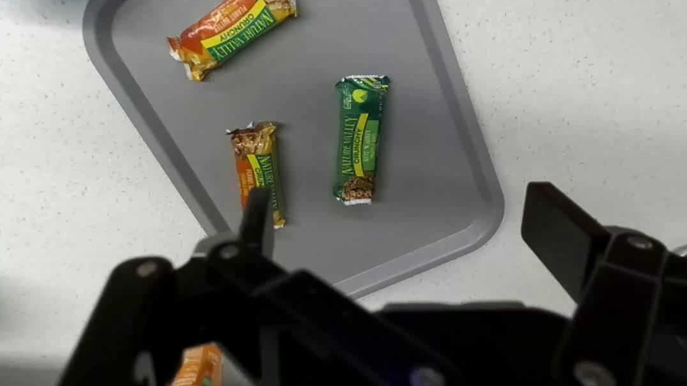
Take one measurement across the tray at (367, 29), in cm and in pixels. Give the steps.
Actual size ~ 30.5 cm
Edges: (155, 156), (453, 52)
Apparent size = sqrt((453 - 155)**2 + (156 - 52)**2) = 316 px
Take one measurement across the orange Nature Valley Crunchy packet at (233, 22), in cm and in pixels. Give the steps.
Actual size ~ 4.1 cm
Edges: (220, 4), (248, 43)
Apparent size = sqrt((248 - 220)**2 + (43 - 4)**2) = 48 px
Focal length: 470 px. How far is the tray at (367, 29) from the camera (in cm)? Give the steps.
Distance from the camera = focal length * actual size / apparent size = 470 * 30.5 / 316 = 45.4 cm
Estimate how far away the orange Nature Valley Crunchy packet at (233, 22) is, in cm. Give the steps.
Distance from the camera = focal length * actual size / apparent size = 470 * 4.1 / 48 = 40.1 cm
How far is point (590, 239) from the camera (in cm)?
11.9
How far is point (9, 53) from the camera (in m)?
0.43
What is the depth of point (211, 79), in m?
0.45
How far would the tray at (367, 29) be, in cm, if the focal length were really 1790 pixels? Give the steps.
Distance from the camera = focal length * actual size / apparent size = 1790 * 30.5 / 316 = 172.8 cm
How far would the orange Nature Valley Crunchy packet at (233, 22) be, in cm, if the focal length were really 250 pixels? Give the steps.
Distance from the camera = focal length * actual size / apparent size = 250 * 4.1 / 48 = 21.4 cm
